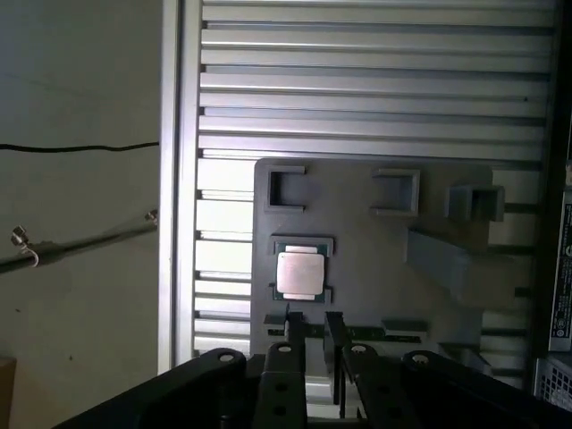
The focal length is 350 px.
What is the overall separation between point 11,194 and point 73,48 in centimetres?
55.2

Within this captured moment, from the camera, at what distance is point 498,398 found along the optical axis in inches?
3.48

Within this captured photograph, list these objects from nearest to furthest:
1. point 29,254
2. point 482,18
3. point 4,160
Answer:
point 482,18
point 29,254
point 4,160

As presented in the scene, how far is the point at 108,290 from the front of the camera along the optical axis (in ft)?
4.022

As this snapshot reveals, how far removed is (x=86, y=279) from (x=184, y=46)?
1.145 meters

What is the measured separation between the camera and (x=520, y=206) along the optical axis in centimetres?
32.3

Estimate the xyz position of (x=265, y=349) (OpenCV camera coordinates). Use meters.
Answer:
(-0.020, 0.126, 0.339)

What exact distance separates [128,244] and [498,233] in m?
1.155

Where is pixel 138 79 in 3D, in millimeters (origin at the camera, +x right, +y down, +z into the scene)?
(-495, -468, 1175)

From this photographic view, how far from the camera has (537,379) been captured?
32.2 centimetres

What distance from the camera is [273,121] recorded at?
1.089 feet

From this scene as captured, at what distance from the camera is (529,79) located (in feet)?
1.031

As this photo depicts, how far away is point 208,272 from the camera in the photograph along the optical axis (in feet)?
1.140

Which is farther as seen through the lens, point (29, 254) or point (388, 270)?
point (29, 254)

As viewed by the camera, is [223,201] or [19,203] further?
[19,203]

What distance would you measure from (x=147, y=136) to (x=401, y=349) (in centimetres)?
110.6

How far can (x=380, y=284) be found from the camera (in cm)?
33.1

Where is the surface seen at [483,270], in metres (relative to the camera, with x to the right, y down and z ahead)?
(0.105, 0.027, 0.187)

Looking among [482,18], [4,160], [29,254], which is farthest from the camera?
[4,160]

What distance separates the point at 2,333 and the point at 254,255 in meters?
1.429

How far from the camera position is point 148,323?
4.022 feet

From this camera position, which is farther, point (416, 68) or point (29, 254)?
point (29, 254)

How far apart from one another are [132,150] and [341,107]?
3.428 ft
